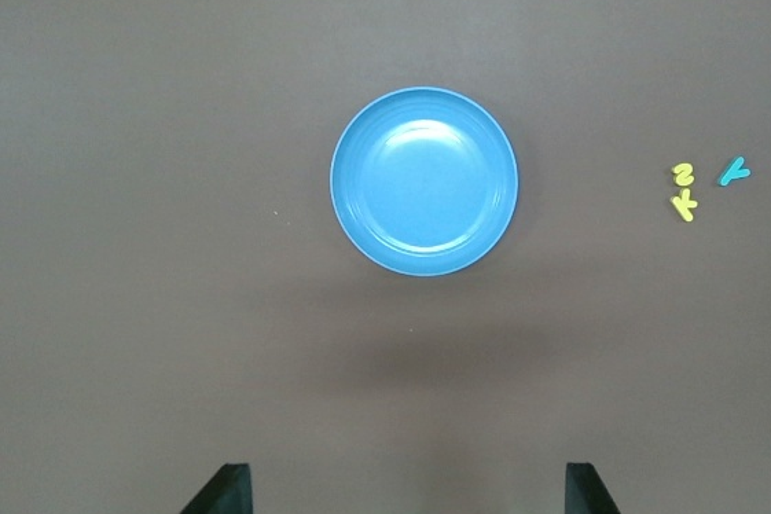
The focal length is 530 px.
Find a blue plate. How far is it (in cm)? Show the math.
Pixel: (423, 180)
Edge pixels: (330, 181), (518, 181)
Size in pixels = 518 - 330 = 188 px
True size ~ 20.0 cm
Distance = focal length * true size / size in pixels = 530 * 20.0 / 188 = 56.4 cm
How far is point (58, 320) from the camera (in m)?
0.625
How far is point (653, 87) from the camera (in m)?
0.560
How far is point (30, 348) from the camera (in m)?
0.634
